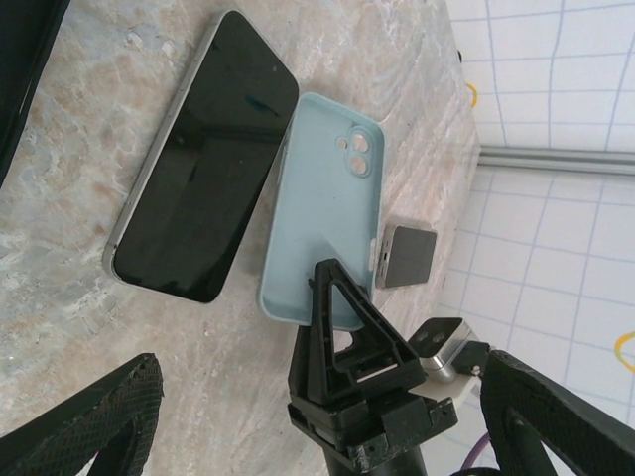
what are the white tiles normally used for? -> They cover a surface so it's protected and easy to wipe clean.
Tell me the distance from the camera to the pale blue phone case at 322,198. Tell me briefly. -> About 25.7 cm from the camera.
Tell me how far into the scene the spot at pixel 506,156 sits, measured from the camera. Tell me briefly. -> Looks like 71.7 cm.
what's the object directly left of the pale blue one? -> A smartphone, screen up.
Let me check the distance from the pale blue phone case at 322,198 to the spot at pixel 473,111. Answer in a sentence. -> I get 51.2 cm.
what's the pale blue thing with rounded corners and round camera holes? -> It's a phone case.
